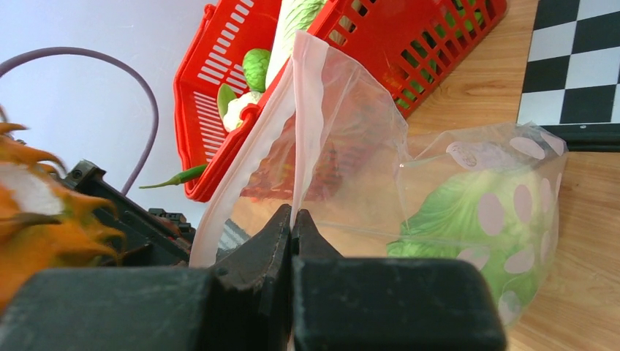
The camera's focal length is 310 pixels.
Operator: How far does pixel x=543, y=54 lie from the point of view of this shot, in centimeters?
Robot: about 32.0 cm
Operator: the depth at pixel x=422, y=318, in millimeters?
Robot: about 31 mm
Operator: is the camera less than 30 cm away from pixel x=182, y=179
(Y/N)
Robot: N
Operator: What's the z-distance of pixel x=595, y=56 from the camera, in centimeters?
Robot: about 28.8 cm
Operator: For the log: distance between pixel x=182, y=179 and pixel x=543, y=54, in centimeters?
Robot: about 42.6 cm
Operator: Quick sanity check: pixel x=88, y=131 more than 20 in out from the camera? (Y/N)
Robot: Y
